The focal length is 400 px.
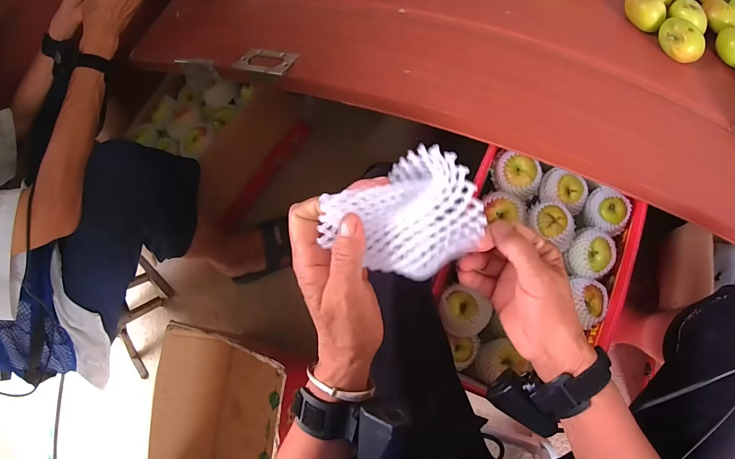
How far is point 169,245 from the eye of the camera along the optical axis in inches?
23.00

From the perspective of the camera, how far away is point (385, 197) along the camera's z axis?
10.25 inches

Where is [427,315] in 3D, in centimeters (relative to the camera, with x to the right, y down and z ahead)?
(6.5, 9.4, 42.3)

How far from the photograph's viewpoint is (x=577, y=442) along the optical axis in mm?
249

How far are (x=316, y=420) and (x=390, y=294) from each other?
16.4 centimetres

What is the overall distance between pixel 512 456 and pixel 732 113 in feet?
2.37

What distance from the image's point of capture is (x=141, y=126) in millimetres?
760

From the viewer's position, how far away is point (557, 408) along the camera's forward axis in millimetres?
253

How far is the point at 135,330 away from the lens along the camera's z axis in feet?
3.06

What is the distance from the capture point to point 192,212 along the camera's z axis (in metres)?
0.59

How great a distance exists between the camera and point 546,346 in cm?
25.2

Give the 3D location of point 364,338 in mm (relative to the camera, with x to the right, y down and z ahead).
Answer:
(-3, 73, 261)

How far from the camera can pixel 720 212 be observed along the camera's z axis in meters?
0.32

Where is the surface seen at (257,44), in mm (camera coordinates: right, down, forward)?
(-181, -290, 561)
